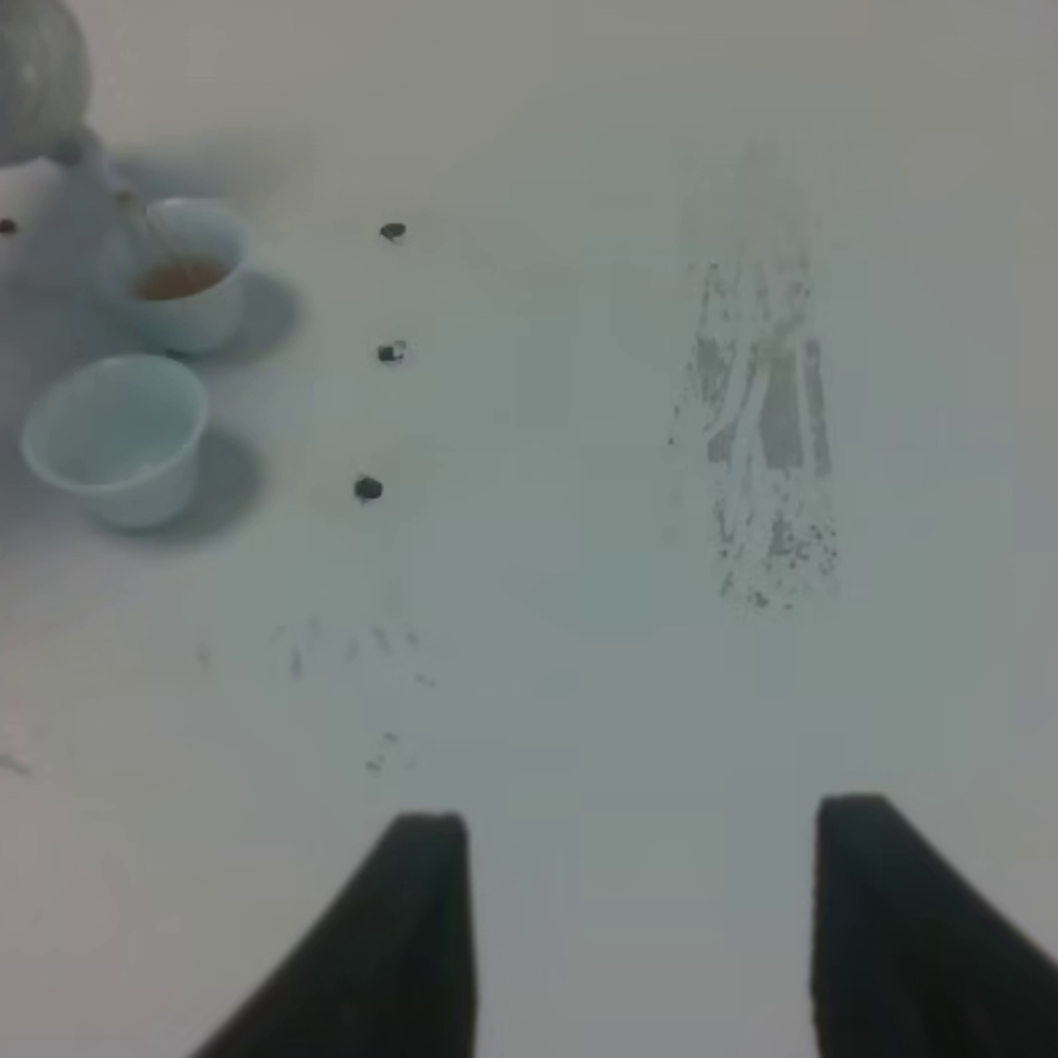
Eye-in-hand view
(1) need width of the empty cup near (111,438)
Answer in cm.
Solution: 5.7 centimetres
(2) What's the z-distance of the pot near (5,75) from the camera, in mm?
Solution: 470 millimetres
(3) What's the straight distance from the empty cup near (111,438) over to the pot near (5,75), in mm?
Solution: 129 millimetres
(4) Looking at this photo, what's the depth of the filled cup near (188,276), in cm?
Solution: 50.5 centimetres
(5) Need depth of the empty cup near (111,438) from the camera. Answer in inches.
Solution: 18.5 inches
